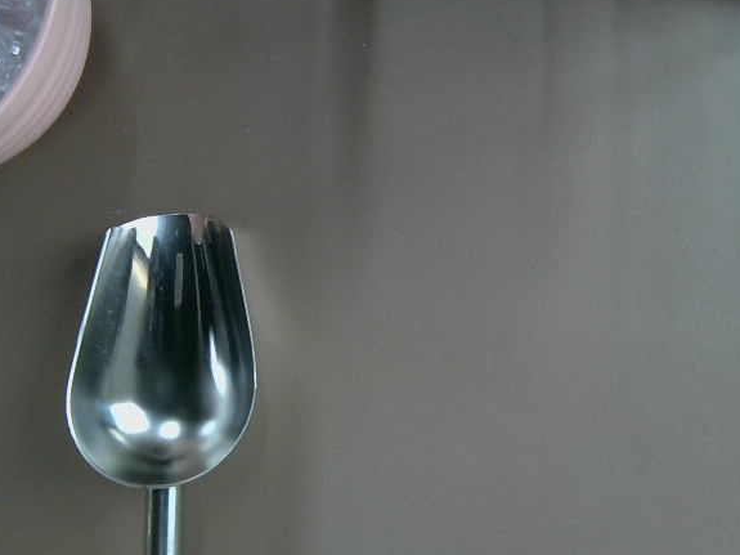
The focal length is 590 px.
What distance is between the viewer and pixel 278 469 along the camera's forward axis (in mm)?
342

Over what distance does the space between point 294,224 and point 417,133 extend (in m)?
0.09

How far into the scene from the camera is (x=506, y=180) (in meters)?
0.34

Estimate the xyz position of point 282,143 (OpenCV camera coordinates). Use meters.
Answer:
(-0.051, -0.078, 0.349)

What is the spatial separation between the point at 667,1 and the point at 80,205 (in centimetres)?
36.2

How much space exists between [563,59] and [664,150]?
0.08 metres

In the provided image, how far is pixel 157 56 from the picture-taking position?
0.35m

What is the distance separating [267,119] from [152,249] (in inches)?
3.89

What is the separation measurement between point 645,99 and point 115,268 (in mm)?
314

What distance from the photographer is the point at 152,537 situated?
0.30 metres

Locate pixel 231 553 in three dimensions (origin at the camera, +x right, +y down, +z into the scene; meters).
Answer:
(-0.080, 0.158, 0.341)

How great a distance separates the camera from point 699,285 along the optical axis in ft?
1.11

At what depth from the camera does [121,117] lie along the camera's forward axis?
1.154 ft

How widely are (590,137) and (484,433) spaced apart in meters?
0.18

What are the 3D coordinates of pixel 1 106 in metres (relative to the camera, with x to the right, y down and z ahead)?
(-0.155, -0.072, 0.255)

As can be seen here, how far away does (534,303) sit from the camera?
1.122 feet

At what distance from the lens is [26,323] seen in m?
0.35

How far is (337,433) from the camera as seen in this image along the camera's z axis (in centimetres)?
34.2
